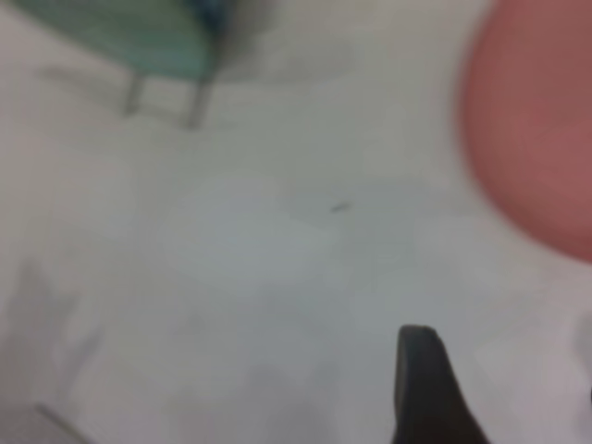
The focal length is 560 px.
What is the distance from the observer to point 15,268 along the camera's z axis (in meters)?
0.571

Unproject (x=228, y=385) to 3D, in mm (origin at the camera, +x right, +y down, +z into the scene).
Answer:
(-45, 114, 407)

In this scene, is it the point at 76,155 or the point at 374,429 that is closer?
the point at 374,429

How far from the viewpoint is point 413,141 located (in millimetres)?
361

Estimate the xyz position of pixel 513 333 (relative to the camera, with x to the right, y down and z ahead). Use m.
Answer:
(0.121, 0.058, 0.309)

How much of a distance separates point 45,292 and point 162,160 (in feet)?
0.590

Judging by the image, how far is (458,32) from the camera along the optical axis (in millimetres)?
358

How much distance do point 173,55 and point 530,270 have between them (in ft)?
0.993

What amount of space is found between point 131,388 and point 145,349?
34 millimetres

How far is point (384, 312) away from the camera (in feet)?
1.152

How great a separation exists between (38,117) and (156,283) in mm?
258

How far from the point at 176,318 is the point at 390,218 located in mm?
192

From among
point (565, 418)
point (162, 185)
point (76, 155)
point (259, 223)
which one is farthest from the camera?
point (76, 155)

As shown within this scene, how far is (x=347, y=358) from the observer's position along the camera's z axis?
1.179ft

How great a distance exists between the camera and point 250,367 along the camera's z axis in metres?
0.399

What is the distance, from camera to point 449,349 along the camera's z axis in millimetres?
326

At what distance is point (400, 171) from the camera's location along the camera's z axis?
362mm

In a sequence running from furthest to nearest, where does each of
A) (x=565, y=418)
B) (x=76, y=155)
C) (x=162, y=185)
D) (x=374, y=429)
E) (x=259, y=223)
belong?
1. (x=76, y=155)
2. (x=162, y=185)
3. (x=259, y=223)
4. (x=374, y=429)
5. (x=565, y=418)

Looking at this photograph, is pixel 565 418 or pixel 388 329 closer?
pixel 565 418

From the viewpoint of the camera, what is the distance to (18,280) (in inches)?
22.27

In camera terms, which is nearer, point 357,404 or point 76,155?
point 357,404

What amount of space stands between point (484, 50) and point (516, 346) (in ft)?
0.575

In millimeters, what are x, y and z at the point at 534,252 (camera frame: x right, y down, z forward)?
(133, 14, 311)
